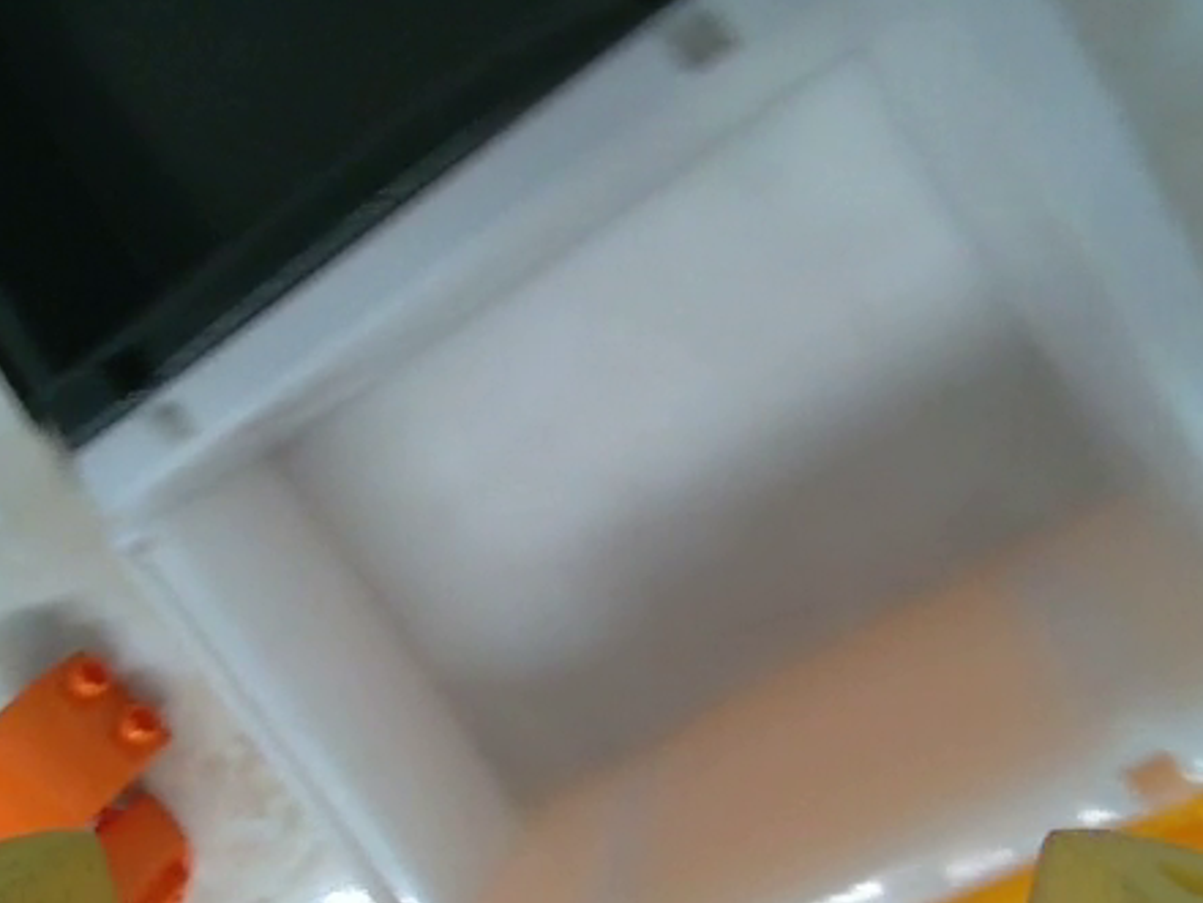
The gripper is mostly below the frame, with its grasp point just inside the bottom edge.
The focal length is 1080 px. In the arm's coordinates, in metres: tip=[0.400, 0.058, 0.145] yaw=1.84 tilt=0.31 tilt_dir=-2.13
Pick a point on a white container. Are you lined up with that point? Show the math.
White container: pixel (732, 527)
Where the gripper would land: (705, 508)
Error right in the image ≈ 0.005 m
Error up in the image ≈ -0.004 m
Image right, in the arm's axes = (cos(yaw), sin(yaw)) = (cos(1.84), sin(1.84)) = (-0.266, 0.964)
Image up, in the arm's axes = (-sin(yaw), cos(yaw)) = (-0.964, -0.266)
Move = error right · image right + error up · image up = 0.005 · (-0.266, 0.964) + (-0.004) · (-0.964, -0.266) = (0.003, 0.006) m
Target = tip + move = (0.400, 0.058) + (0.003, 0.006) = (0.403, 0.064) m
Distance to move = √(0.003² + 0.006²) = 0.007 m
Lined up (within 0.02 m)? 0.007 < 0.02, so yes
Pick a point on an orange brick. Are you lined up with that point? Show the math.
Orange brick: pixel (77, 737)
Where the gripper would land: (705, 508)
Error right in the image ≈ -0.141 m
Error up in the image ≈ -0.057 m
Image right, in the arm's axes = (cos(yaw), sin(yaw)) = (cos(1.84), sin(1.84)) = (-0.266, 0.964)
Image up, in the arm's axes = (-sin(yaw), cos(yaw)) = (-0.964, -0.266)
Move = error right · image right + error up · image up = -0.141 · (-0.266, 0.964) + (-0.057) · (-0.964, -0.266) = (0.092, -0.121) m
Target = tip + move = (0.400, 0.058) + (0.092, -0.121) = (0.492, -0.063) m
Distance to move = √(0.092² + (-0.121)²) = 0.152 m
Lined up (within 0.02 m)? 0.152 ≥ 0.02, so no
